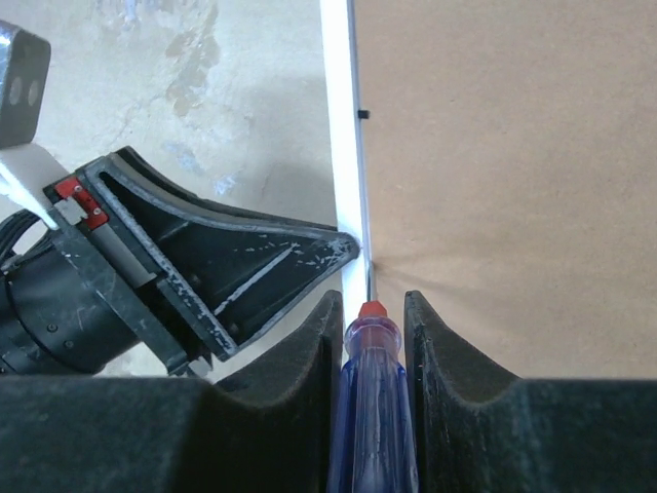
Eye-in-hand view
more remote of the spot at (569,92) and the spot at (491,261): The spot at (491,261)
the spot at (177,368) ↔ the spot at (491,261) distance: 14.7 centimeters
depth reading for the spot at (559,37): 17.5 centimeters
